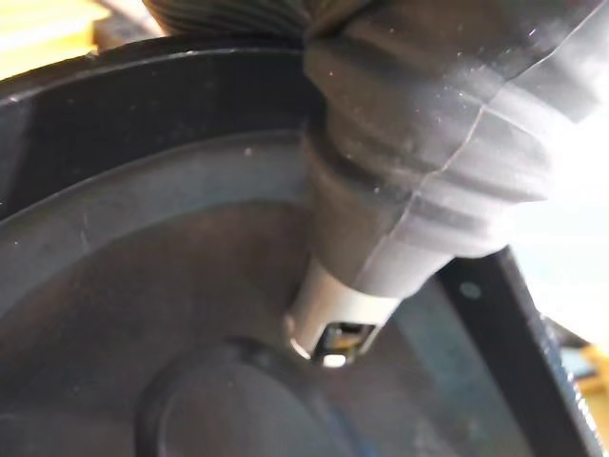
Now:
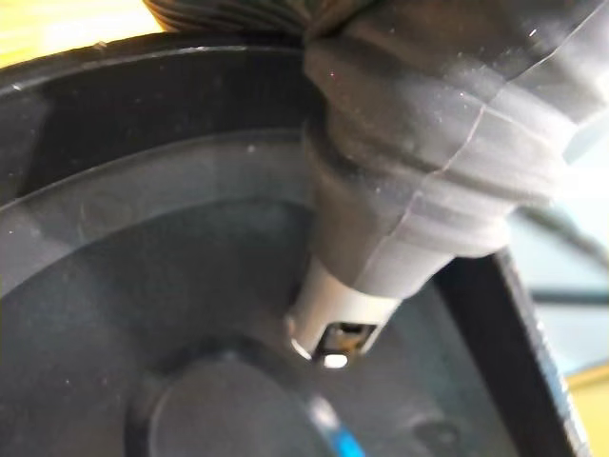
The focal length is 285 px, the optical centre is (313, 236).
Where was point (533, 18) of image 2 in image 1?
on the gripper
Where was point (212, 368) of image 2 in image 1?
moved
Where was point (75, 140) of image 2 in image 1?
on the gripper
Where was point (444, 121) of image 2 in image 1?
moved
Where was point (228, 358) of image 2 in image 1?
moved
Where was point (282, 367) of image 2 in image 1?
moved
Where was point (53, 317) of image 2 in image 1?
moved
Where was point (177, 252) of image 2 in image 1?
moved
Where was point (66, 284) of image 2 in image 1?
moved
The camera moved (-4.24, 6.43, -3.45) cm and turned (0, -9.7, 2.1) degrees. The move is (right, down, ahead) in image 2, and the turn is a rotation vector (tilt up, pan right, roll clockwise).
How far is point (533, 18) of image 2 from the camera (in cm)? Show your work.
Match in image 1: it moves with the camera, so can't triangulate
Depth by eye ≈ 4.9 cm
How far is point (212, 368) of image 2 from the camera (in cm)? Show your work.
Match in image 1: it moved, so can't triangulate
Depth by eye ≈ 8.0 cm
